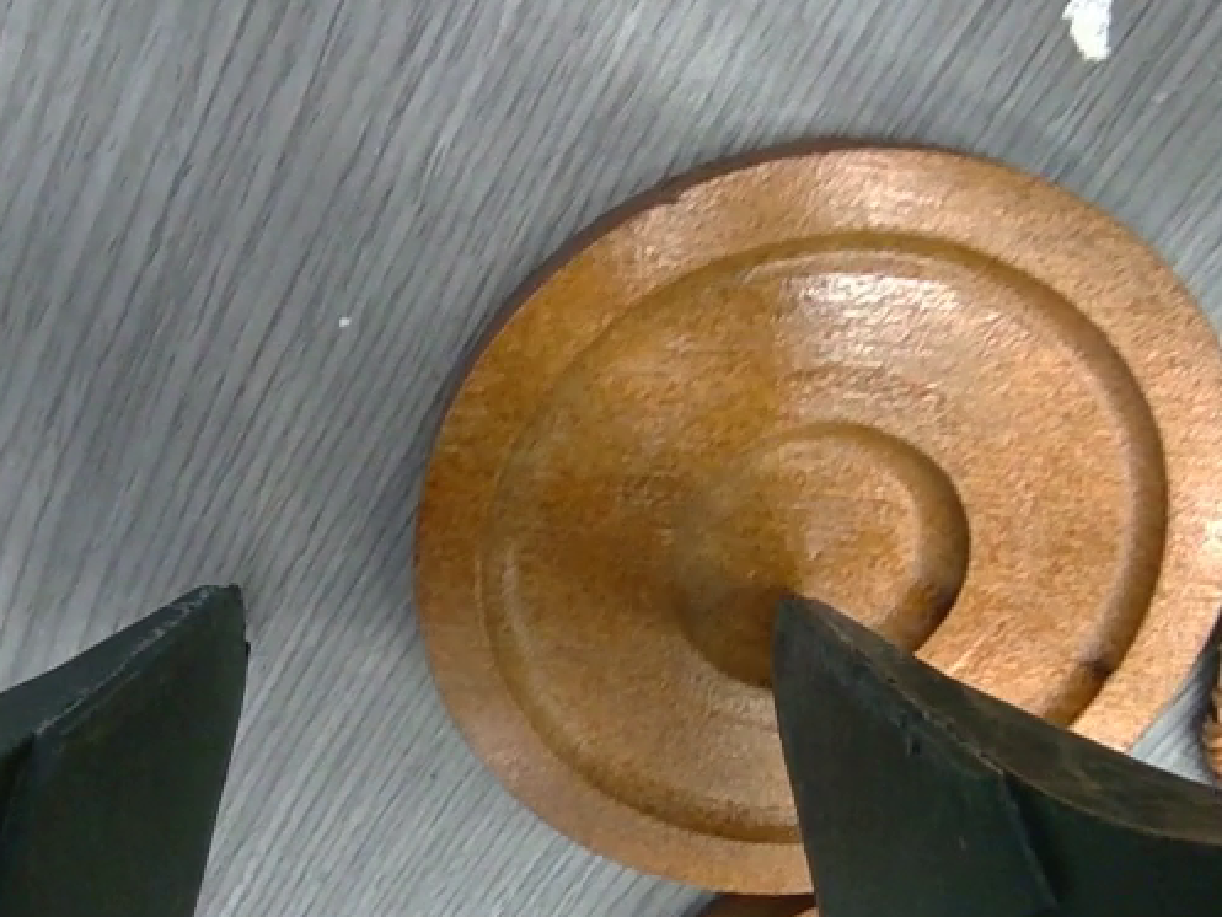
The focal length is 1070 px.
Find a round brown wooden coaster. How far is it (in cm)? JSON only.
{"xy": [851, 384], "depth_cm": 13.4}
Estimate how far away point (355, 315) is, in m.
0.14
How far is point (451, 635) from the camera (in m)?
0.14
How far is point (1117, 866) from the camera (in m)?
0.06
